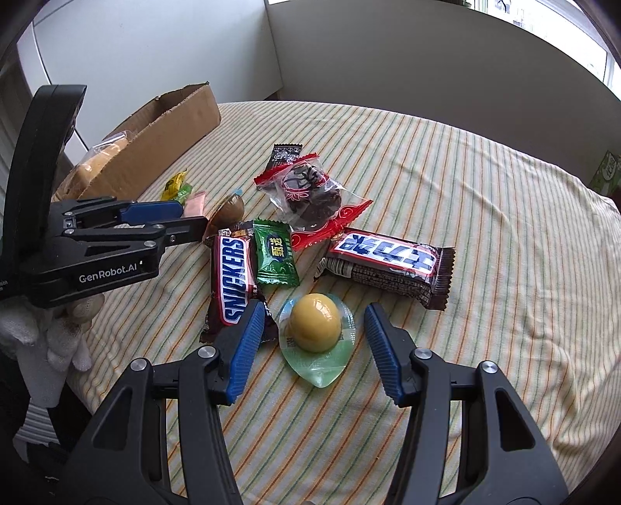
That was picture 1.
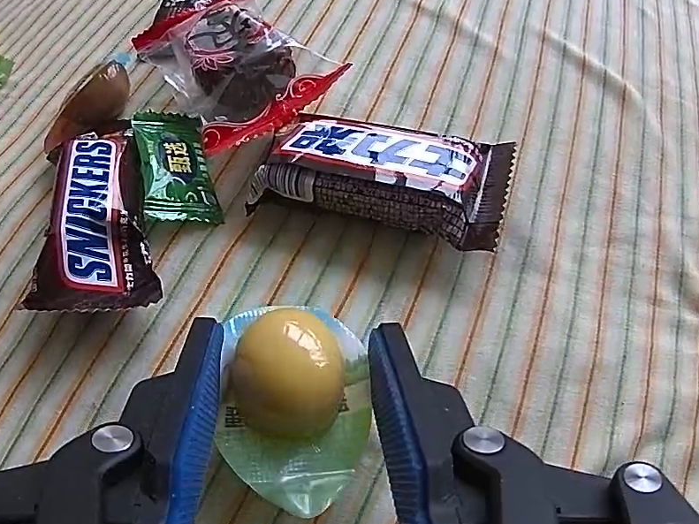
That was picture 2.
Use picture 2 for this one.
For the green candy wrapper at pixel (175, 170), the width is 2.2 centimeters.
